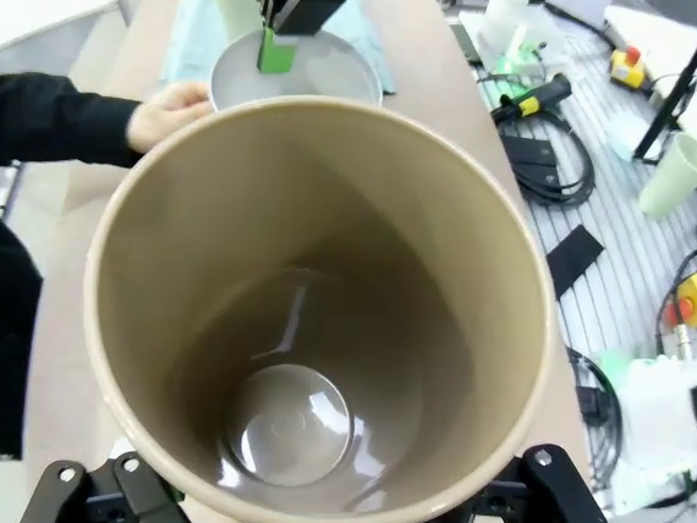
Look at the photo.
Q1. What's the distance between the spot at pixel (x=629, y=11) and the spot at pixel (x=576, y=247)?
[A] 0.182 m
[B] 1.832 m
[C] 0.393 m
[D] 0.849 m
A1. D

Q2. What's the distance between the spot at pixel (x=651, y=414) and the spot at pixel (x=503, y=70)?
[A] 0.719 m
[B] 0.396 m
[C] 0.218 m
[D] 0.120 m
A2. A

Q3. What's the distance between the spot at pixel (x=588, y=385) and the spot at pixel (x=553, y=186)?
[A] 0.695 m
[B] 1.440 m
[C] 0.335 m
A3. C

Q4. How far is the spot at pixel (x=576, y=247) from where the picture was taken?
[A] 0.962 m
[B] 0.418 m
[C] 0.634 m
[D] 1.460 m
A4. C

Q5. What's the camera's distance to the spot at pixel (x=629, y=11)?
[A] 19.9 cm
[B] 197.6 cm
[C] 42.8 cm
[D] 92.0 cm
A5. D

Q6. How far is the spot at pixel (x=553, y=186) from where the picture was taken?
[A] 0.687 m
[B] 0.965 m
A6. A

